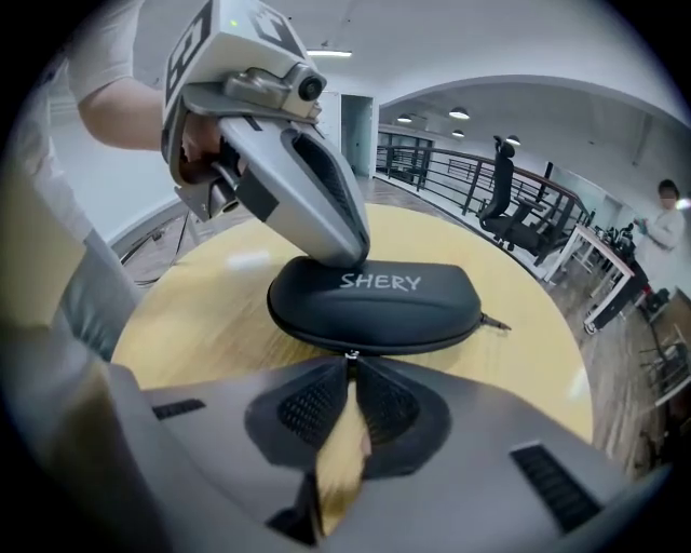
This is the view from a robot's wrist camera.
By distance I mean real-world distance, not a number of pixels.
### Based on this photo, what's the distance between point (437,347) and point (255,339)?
Approx. 146 millimeters.

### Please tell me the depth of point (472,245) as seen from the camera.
Approx. 251 millimeters.

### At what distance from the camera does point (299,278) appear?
Approx. 100 millimeters.

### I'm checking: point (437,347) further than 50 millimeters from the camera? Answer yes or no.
Yes.

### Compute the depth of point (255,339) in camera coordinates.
Approx. 126 millimeters.

